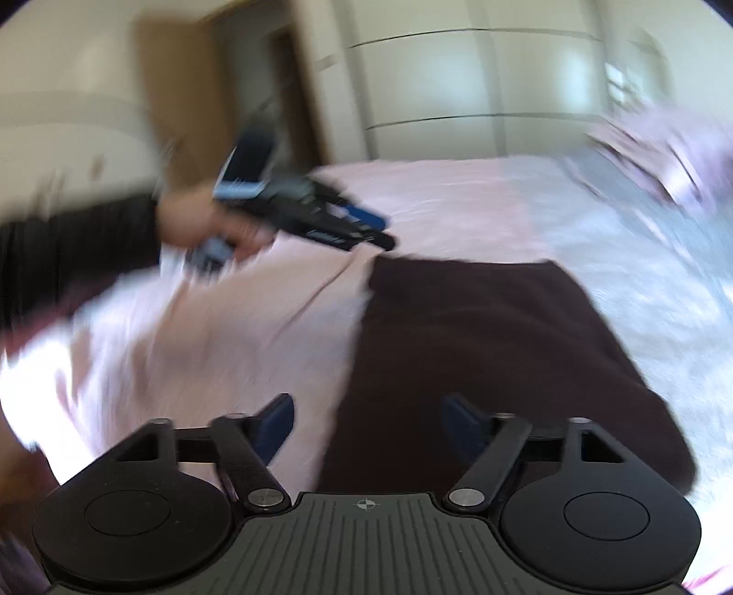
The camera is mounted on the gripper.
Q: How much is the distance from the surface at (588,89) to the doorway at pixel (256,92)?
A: Close to 10.4 feet.
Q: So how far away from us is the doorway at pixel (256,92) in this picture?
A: Somewhere near 9.8 feet.
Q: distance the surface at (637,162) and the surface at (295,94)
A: It comes to 11.2 feet.
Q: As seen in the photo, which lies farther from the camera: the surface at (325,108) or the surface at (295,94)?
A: The surface at (295,94) is further.
